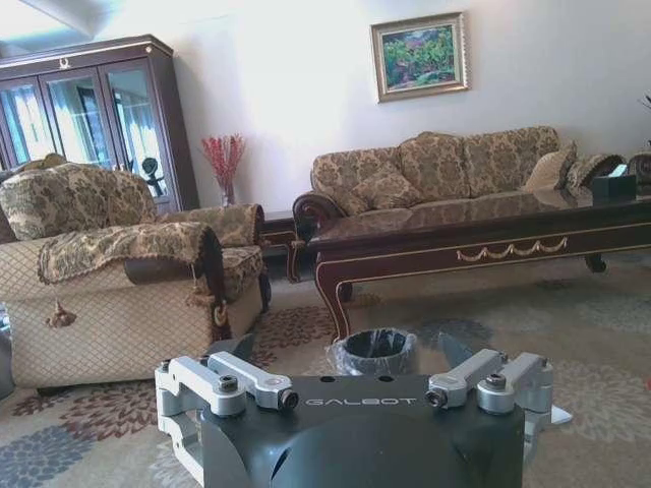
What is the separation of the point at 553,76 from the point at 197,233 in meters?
3.483

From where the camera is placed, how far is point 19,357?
5.399ft

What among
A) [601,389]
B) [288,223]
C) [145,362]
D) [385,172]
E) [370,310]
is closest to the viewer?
[601,389]

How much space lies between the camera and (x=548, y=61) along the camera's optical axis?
3448 millimetres

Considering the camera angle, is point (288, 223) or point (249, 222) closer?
point (249, 222)

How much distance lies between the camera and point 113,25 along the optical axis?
3.628 m

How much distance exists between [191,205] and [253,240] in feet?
5.154

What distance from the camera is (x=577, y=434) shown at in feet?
3.516

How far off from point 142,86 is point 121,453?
301.3cm

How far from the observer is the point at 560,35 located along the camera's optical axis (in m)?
3.405

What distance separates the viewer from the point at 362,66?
355.7 centimetres

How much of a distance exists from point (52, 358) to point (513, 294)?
2250 millimetres

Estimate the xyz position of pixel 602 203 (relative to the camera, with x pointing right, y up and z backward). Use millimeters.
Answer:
(1142, 192, -1649)

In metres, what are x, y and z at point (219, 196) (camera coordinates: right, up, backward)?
(-1.035, 0.511, -3.840)

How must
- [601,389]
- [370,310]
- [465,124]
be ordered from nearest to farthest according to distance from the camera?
[601,389] < [370,310] < [465,124]

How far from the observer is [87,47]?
3.222 metres

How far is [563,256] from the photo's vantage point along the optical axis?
1.681 metres

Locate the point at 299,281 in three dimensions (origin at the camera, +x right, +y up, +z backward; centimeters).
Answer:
(-21.7, -24.4, -314.6)

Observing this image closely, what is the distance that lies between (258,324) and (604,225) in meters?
1.744

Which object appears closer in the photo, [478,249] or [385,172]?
[478,249]

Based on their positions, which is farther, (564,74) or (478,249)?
(564,74)

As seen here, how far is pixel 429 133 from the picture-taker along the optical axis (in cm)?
351.7

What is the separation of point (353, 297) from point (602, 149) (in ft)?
9.059
